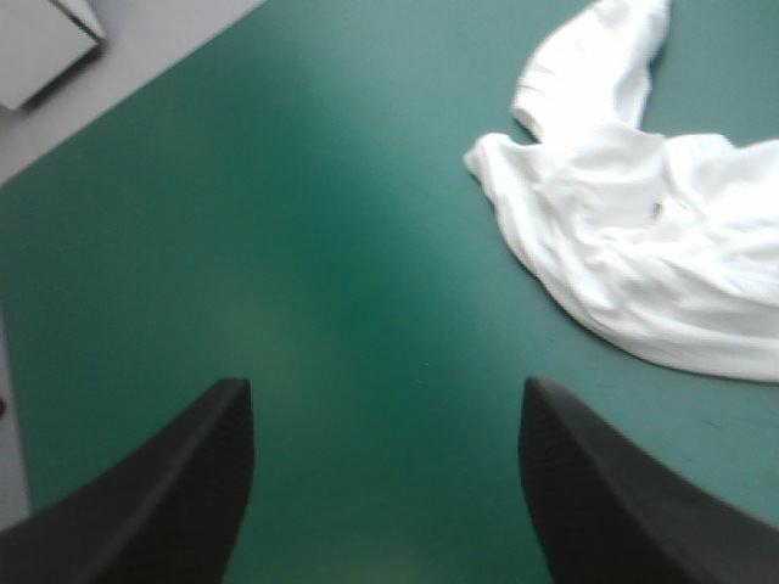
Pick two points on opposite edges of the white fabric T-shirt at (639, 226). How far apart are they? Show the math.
Actual span ~ 15.4 cm
Edge pixels: (551, 295), (740, 149)
Span in pixels = sqrt((740 - 551)**2 + (295 - 149)**2) = 239 px
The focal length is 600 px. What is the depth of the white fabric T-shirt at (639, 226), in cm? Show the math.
Distance from the camera = focal length * actual span / span in pixels = 600 * 15.4 / 239 = 38.7 cm
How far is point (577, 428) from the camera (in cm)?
9.4
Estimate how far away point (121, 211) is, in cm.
60.9
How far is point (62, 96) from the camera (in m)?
2.17
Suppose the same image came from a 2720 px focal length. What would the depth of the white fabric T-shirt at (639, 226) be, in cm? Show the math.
Distance from the camera = focal length * actual span / span in pixels = 2720 * 15.4 / 239 = 175.3 cm
